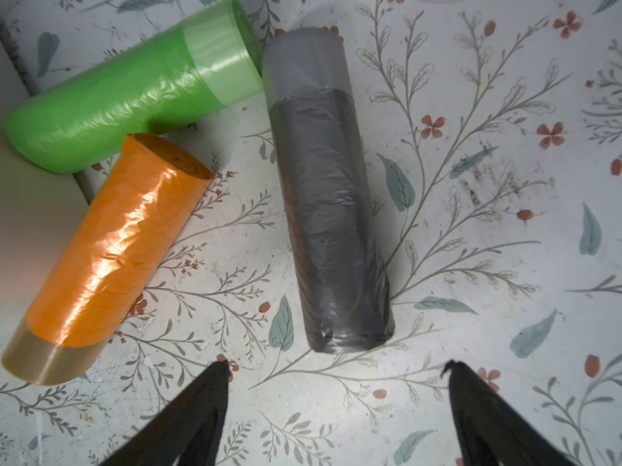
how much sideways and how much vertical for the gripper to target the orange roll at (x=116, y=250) Left by 4.7in and up by 0.6in
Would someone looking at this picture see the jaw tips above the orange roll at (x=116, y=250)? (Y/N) N
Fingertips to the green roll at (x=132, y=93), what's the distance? 6.6in
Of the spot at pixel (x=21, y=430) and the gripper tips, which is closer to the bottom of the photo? The spot at pixel (x=21, y=430)
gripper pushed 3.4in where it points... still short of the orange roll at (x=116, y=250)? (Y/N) N
